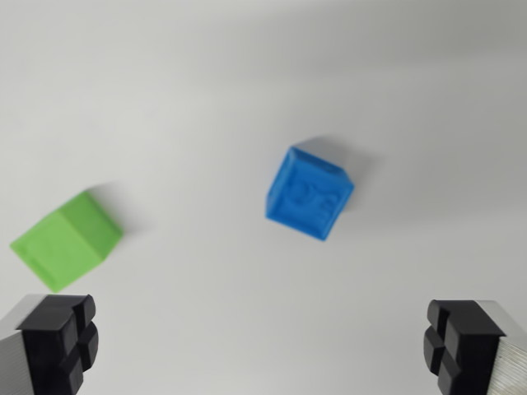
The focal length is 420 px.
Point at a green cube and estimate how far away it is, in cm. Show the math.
Pixel: (67, 240)
Edge pixels: (48, 215), (91, 269)
Apparent span = √((91 − 48)² + (269 − 215)²) = 69 px
Real span ≈ 5.5 cm
Depth = focal length × real span ÷ apparent span = 420 × 5.5 ÷ 69 = 33.5 cm
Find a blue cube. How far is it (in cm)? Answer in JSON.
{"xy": [309, 193], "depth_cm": 32.9}
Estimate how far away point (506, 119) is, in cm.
35.9
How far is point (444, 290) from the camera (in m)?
0.411
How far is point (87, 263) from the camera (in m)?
0.346
